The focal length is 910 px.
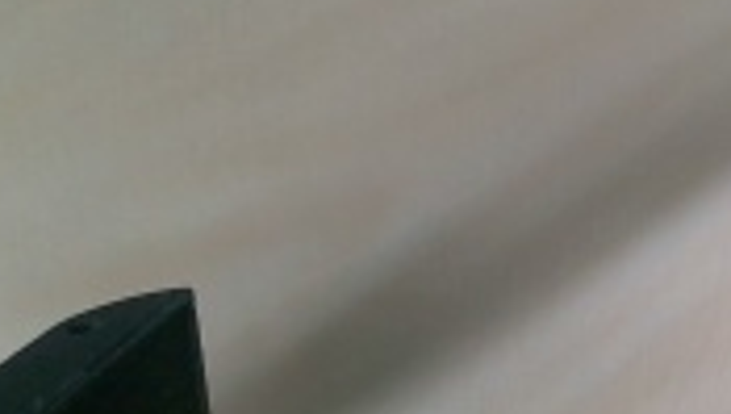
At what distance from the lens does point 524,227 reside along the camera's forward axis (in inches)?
8.62

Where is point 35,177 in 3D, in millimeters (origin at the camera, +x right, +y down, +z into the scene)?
(-78, -6, 245)

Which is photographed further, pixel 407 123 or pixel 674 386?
pixel 407 123

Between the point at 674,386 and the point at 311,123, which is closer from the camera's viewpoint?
the point at 674,386

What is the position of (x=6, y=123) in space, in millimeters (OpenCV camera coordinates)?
(-87, -20, 254)

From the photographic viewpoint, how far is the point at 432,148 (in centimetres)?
23.2

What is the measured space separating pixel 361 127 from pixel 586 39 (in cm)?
6.4

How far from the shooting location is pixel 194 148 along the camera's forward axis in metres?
0.243

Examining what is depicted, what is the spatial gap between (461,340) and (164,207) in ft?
0.264

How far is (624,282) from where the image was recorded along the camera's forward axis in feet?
0.685

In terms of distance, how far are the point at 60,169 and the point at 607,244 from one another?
0.446 ft

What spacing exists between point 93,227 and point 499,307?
0.326ft

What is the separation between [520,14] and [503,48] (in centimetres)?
1.2

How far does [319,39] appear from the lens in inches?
9.93

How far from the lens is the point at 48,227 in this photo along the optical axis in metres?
0.238

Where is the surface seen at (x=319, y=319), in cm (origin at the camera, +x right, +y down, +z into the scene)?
(-1.0, 2.6, 21.7)

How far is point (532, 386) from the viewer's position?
0.202 meters

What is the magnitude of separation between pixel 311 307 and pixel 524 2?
101mm

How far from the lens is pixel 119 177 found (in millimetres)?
242

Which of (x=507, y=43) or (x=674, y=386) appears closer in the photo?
(x=674, y=386)

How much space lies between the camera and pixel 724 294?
20.4cm
